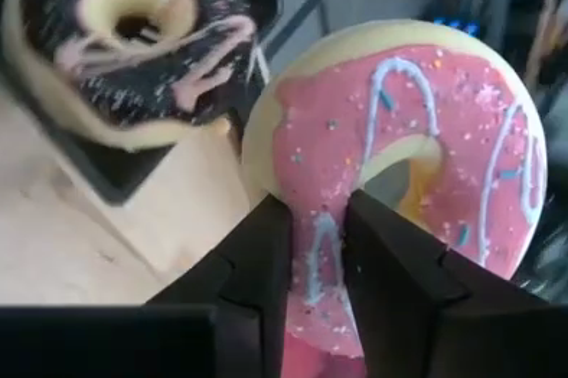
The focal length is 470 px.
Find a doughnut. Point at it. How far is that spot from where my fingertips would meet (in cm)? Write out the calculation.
Where the fingertips would meet: pixel (318, 210), depth ≈ 11.0 cm
Doughnut: pixel (126, 23), depth ≈ 15.3 cm
Ahead = object depth - fingertip depth = 15.3 - 11.0 = 4.3 cm
Right of the fingertips ≈ -5.9 cm
Down from the fingertips ≈ -5.4 cm
Total distance = sqrt(ahead^2 + right^2 + down^2) = sqrt(4.3^2 + (-5.9)^2 + (-5.4)^2) = 9.1 cm
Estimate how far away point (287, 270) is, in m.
0.086
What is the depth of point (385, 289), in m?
0.074
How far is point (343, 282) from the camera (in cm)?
9.7
